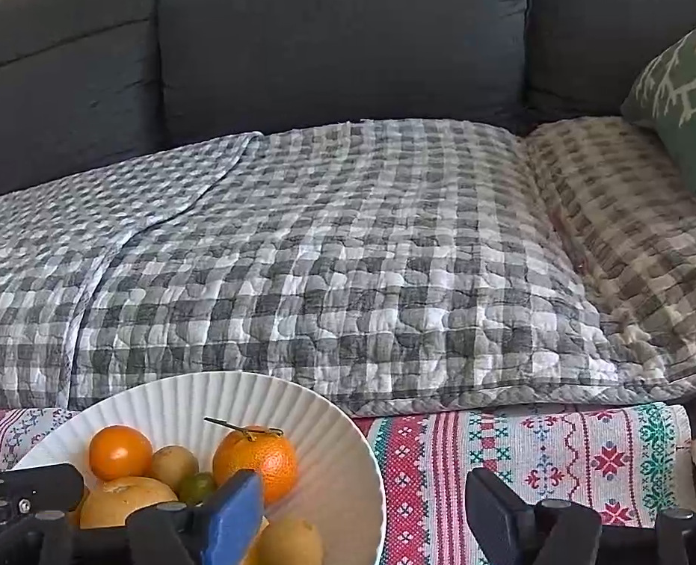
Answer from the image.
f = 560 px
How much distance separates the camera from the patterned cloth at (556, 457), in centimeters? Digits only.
23.3

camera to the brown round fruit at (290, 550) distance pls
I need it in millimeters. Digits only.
190

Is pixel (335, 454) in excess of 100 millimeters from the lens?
Yep.

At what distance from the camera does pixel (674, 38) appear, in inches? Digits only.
23.6

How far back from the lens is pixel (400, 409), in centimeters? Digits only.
28.9

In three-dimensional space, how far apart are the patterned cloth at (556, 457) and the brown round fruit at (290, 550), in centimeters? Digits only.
12.7

